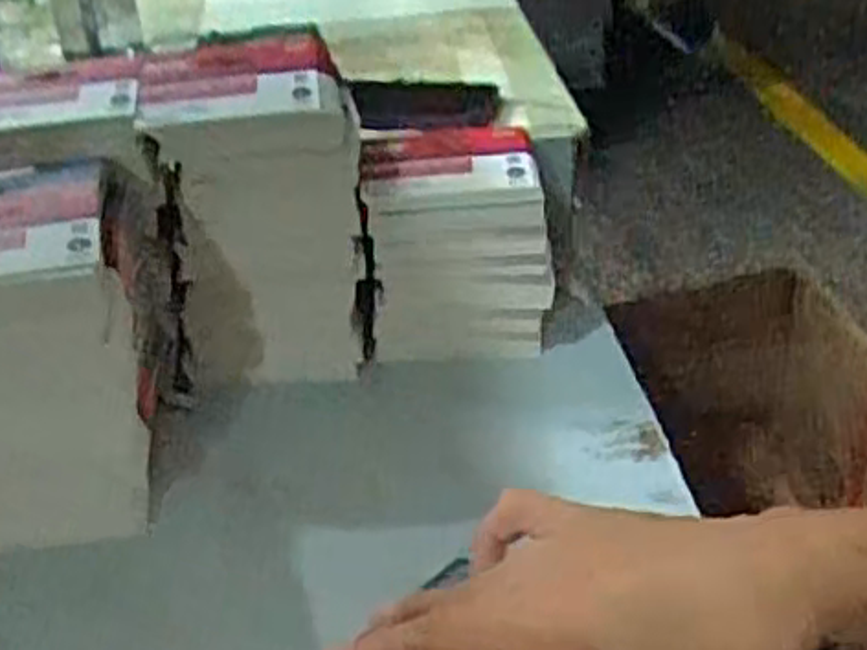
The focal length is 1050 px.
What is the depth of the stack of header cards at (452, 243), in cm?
65.2
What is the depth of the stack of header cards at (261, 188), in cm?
61.4
